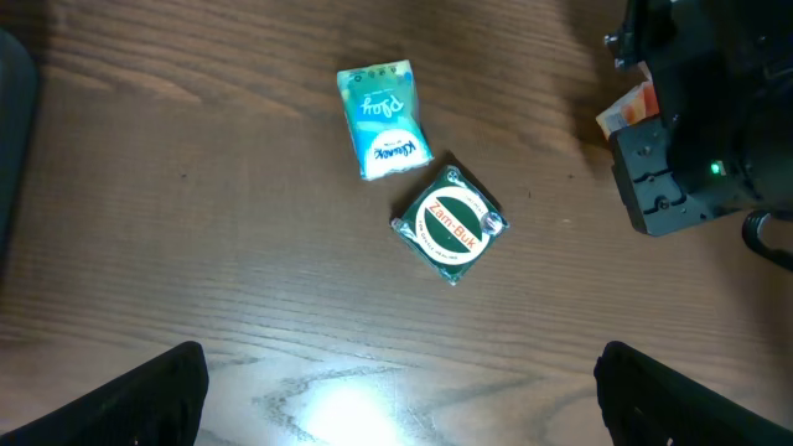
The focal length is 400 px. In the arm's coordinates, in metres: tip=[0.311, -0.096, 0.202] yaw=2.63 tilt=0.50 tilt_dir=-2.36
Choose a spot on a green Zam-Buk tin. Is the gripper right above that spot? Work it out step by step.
Green Zam-Buk tin: pixel (450, 227)
Spot straight below the gripper: (357, 273)
Gap right in the picture ≈ 0.065 m
Gap up in the picture ≈ 0.035 m
Picture right, in the arm's axes = (cos(yaw), sin(yaw)) = (cos(2.63), sin(2.63)) = (-0.872, 0.490)
Picture up, in the arm's axes = (-sin(yaw), cos(yaw)) = (-0.490, -0.872)
Move = gap right × picture right + gap up × picture up = 0.065 × (-0.872, 0.490) + 0.035 × (-0.490, -0.872) = (-0.074, 0.001) m
Goal = tip + move = (0.311, -0.096) + (-0.074, 0.001) = (0.237, -0.095) m
Distance to move = √((-0.074)² + 0.001²) = 0.074 m
Lined up (within 0.02 m)? 0.074 ≥ 0.02, so no
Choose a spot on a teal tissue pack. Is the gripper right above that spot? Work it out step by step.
Teal tissue pack: pixel (378, 86)
Spot straight below the gripper: (357, 273)
Gap right in the picture ≈ 0.011 m
Gap up in the picture ≈ 0.131 m
Picture right, in the arm's axes = (cos(yaw), sin(yaw)) = (cos(2.63), sin(2.63)) = (-0.872, 0.490)
Picture up, in the arm's axes = (-sin(yaw), cos(yaw)) = (-0.490, -0.872)
Move = gap right × picture right + gap up × picture up = 0.011 × (-0.872, 0.490) + 0.131 × (-0.490, -0.872) = (-0.074, -0.109) m
Goal = tip + move = (0.311, -0.096) + (-0.074, -0.109) = (0.237, -0.205) m
Distance to move = √((-0.074)² + (-0.109)²) = 0.132 m
Lined up (within 0.02 m)? 0.132 ≥ 0.02, so no
